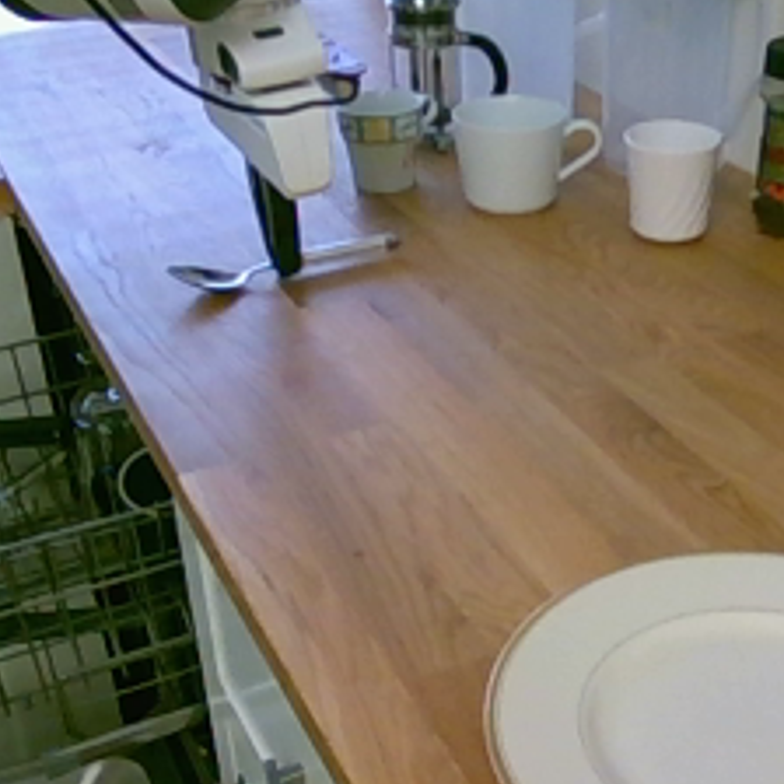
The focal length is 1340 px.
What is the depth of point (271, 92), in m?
0.93
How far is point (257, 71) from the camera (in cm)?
91.4
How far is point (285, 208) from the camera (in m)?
1.05
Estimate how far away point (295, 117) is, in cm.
93.4
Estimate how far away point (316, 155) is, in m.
0.95
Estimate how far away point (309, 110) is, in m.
0.94
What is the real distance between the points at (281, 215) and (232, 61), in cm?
15.1
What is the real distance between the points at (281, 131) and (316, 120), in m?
0.03
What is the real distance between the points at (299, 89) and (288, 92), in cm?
0.8
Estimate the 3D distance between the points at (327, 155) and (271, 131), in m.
0.04
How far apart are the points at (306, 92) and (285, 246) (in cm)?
16.2
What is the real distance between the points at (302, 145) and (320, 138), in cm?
1.4
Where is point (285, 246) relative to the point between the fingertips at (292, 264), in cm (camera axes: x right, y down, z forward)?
-0.1, -1.0, -2.4
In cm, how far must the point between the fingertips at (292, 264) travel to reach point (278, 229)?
4.4
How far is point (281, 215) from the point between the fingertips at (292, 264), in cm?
5.4
